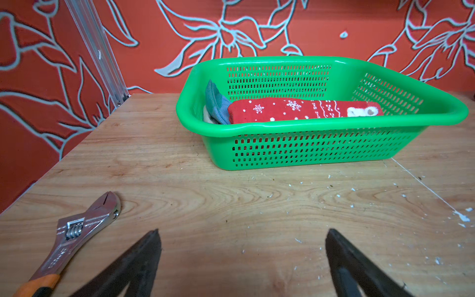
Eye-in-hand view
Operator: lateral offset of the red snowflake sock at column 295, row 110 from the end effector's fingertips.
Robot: right: 80 millimeters
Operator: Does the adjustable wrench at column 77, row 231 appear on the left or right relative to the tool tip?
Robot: left
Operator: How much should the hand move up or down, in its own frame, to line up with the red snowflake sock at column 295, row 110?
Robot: up: 19 millimeters
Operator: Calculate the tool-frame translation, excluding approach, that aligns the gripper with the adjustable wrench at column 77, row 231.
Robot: left: 170 millimeters, down: 66 millimeters
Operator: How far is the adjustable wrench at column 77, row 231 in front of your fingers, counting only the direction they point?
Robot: 54 millimeters
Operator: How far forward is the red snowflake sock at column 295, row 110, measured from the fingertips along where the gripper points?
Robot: 174 millimeters
